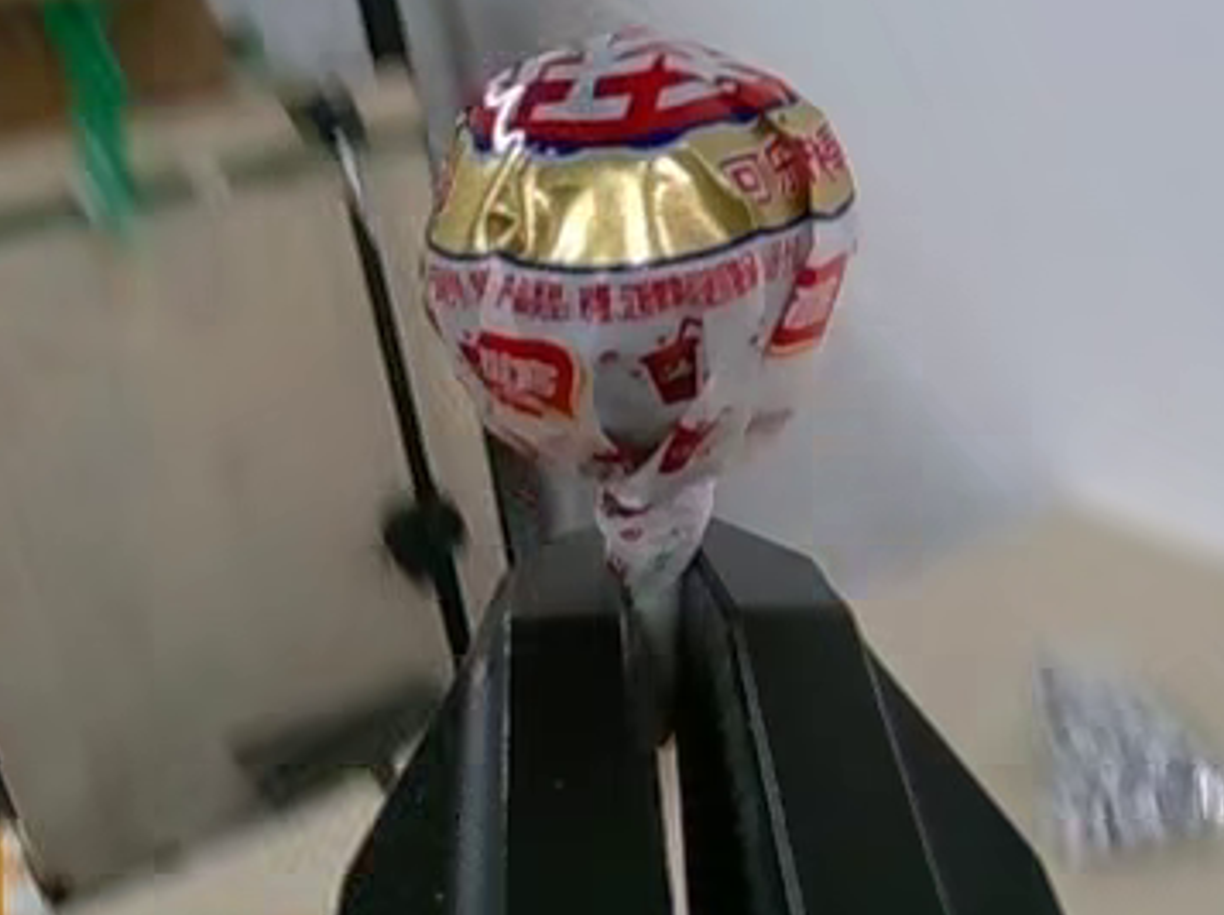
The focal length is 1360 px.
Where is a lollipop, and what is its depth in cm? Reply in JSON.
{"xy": [646, 248], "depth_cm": 7.4}
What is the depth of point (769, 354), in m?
0.078
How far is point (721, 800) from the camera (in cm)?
7.1
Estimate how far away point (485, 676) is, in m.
0.074
